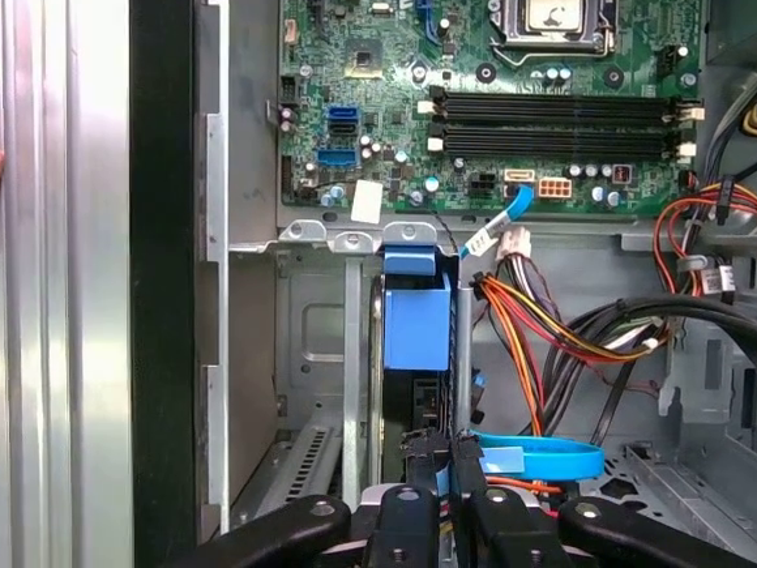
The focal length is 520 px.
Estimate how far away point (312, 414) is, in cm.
32.9
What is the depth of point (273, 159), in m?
0.307
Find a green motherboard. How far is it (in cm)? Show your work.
Pixel: (460, 72)
Edges: (281, 70), (697, 79)
Span in the image = √((697 − 281)² + (79 − 70)²) = 416 px
Real span ≈ 24.6 cm
Depth = focal length × real span ÷ span in the image = 520 × 24.6 ÷ 416 = 30.8 cm
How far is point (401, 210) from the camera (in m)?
0.311
